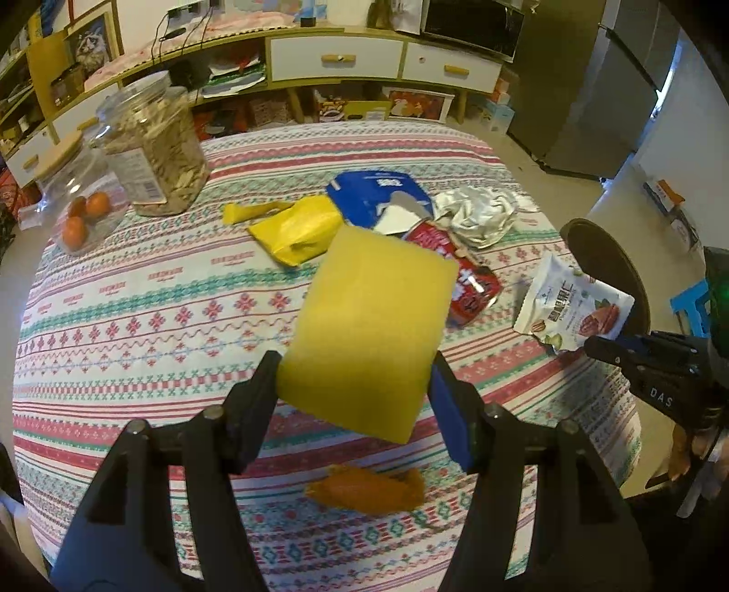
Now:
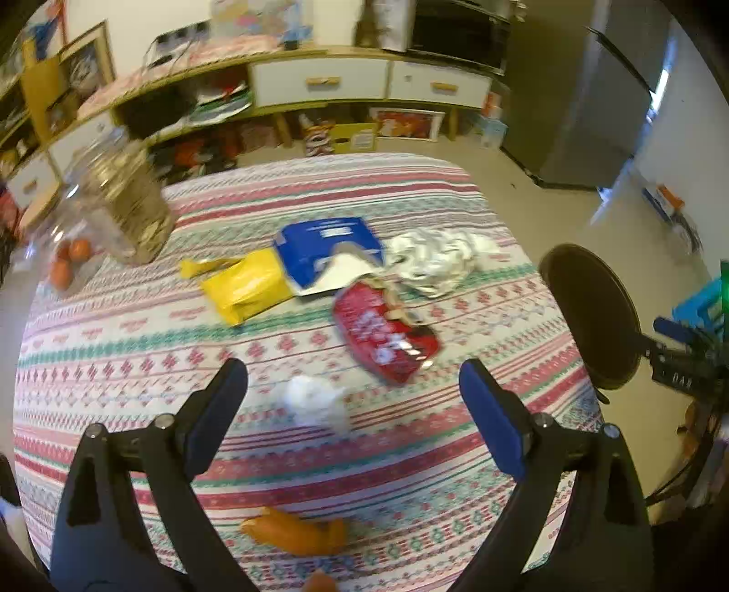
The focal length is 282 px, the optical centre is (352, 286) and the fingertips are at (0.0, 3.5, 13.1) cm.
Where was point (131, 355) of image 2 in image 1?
[163, 307]
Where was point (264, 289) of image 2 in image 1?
[324, 230]
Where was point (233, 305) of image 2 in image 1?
[291, 246]
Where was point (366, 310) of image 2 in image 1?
[437, 247]
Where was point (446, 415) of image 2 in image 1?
[503, 357]
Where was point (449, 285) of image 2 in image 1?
[494, 238]
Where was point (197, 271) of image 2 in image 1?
[241, 217]
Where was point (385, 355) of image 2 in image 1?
[457, 290]
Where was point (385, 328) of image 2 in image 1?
[455, 264]
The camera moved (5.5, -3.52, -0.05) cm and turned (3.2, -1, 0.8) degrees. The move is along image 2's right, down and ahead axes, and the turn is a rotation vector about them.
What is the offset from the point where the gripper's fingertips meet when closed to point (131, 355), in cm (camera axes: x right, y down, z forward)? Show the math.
Same point in image 1: (163, 307)
Lens distortion: too large to triangulate
Depth ≈ 20.2 cm
Right of the camera ≈ -21.1 cm
Down from the camera ≈ 6.6 cm
From the fingertips = (right, down, depth) − fingertips = (-21.1, 6.6, 20.2) − (0.0, 3.5, 13.1) = (-21.1, 3.1, 7.1) cm
Between the fingers? no
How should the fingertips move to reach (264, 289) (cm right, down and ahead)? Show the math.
Same point in image 1: (324, 230)
Lens distortion: small
With the camera's turn undone = (324, 230) rotated by (-3.2, 1, -0.8) degrees = (329, 247)
Parallax in x = 329 − 264 = 65 px
Pixels from centre = 329 − 352 = -23 px
Depth = (focal length × move right − pixels from centre × move ahead) ÷ parallax = (282 × 5.5 − (-23) × (-0.05)) ÷ 65 = (1551 − 1.15) ÷ 65 = 1549.85 ÷ 65 = 23.8 cm
Right of the camera ≈ -7.7 cm
Down from the camera ≈ 0.2 cm
From the fingertips = (right, down, depth) − fingertips = (-7.7, 0.2, 23.8) − (0.0, 3.5, 13.1) = (-7.7, -3.3, 10.7) cm
Between the fingers? no
